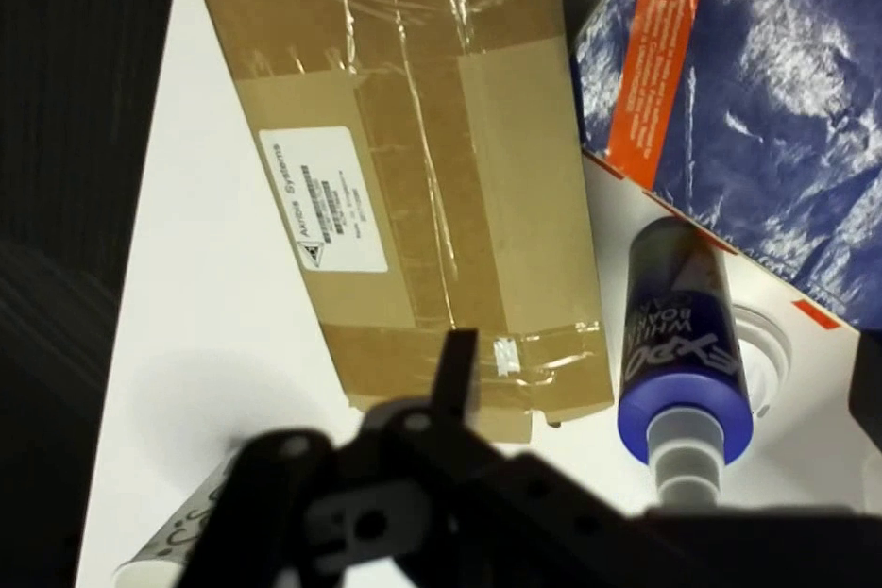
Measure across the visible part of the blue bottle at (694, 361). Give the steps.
Actual span ~ 4.7 cm
Edges: (620, 361), (741, 361)
Apparent span = 741 - 620 = 121 px
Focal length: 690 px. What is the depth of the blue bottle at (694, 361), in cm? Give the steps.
Distance = focal length * actual span / apparent span = 690 * 4.7 / 121 = 26.8 cm
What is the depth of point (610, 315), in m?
0.40
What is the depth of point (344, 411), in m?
0.46
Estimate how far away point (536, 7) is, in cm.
26.8
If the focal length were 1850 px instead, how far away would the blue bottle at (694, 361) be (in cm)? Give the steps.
Distance = focal length * actual span / apparent span = 1850 * 4.7 / 121 = 71.9 cm
